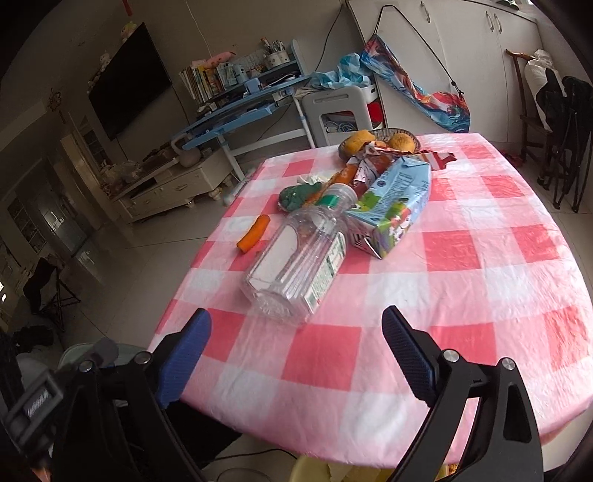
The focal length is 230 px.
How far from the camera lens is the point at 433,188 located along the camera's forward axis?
0.254 meters

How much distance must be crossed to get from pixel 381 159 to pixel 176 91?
1.817 metres

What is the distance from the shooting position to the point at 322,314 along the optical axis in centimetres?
19.2

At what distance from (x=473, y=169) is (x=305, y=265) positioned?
29.5cm

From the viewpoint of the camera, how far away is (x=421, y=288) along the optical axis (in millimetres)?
172

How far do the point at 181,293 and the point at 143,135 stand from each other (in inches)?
85.94

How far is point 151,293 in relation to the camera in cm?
109.3

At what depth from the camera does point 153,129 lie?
155.1cm

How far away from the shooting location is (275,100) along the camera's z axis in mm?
862

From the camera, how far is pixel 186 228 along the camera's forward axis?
1453mm

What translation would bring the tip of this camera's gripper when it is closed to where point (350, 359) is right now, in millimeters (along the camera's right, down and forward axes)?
(39, 47, 24)

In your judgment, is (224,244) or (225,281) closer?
(225,281)

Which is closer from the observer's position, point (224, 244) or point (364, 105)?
point (224, 244)

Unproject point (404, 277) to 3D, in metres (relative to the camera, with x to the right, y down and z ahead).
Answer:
(0.096, 0.025, 0.187)

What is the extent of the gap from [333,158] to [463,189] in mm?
243

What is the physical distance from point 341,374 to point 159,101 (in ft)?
6.977

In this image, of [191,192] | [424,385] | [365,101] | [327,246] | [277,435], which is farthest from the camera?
[191,192]

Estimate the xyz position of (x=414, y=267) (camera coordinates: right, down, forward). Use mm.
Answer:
(109, 18, 189)

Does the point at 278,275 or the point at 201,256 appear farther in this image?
the point at 201,256

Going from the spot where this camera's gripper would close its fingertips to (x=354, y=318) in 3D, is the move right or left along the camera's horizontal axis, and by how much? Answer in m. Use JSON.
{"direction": "right", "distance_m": 0.047}

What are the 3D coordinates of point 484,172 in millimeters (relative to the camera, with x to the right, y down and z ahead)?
(276, -112, 234)

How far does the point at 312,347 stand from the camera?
0.171 metres

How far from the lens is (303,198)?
0.976ft

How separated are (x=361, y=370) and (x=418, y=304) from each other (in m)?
0.070

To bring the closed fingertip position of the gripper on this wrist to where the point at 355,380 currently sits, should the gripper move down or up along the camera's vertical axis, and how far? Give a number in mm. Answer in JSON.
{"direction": "down", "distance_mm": 58}

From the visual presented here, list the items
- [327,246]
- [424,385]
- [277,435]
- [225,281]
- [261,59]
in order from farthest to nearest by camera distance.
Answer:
[261,59], [225,281], [327,246], [277,435], [424,385]

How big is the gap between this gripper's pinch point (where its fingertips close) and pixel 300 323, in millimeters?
68
